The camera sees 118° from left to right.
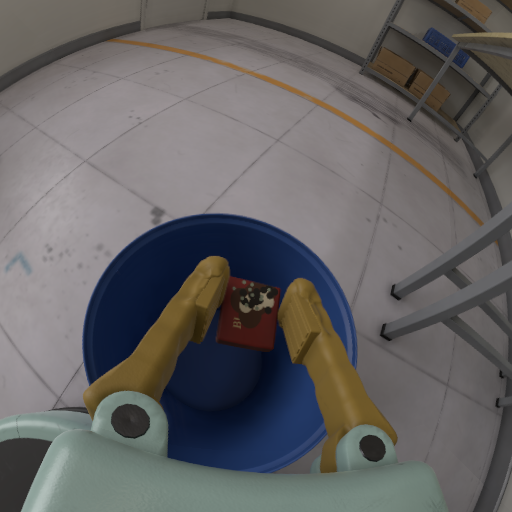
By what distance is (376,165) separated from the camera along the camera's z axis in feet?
2.82

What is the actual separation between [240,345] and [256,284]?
1.47 inches

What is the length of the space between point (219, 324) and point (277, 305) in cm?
3.5

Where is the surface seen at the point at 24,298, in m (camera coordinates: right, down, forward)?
(-0.496, 0.091, 0.363)

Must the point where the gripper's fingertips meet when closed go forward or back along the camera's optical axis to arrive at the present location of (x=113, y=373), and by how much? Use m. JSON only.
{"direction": "back", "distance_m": 0.080}

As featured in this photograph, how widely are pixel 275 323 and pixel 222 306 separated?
0.03 metres

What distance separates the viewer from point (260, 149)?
724mm

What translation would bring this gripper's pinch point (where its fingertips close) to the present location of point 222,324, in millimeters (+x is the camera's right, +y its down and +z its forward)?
(-16, 15, -12)

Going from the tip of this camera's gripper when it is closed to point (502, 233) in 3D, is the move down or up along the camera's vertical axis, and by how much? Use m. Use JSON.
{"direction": "up", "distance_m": 0.060}

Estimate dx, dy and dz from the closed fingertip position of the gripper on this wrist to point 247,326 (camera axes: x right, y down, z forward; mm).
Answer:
(-4, 17, -8)

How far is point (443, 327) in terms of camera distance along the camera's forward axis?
0.57 metres

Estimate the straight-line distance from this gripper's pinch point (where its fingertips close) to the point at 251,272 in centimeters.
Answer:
18.7

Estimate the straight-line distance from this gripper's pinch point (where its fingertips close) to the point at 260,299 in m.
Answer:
0.007

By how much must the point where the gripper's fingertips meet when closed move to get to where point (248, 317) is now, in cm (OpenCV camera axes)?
(-0.3, 1.3, -0.5)

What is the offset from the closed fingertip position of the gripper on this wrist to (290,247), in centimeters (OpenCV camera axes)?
(3.6, -2.8, 11.9)

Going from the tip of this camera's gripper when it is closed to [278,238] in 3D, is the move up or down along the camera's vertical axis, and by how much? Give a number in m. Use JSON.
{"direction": "up", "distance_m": 0.038}

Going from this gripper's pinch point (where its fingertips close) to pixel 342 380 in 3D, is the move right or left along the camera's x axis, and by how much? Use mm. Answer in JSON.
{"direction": "right", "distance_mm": 31}

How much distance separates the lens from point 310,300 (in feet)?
0.39

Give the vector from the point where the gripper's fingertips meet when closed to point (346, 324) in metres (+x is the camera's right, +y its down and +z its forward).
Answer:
(0.088, 0.047, 0.089)

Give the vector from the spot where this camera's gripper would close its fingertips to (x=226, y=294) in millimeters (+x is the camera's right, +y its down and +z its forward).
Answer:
(-15, 1, 0)
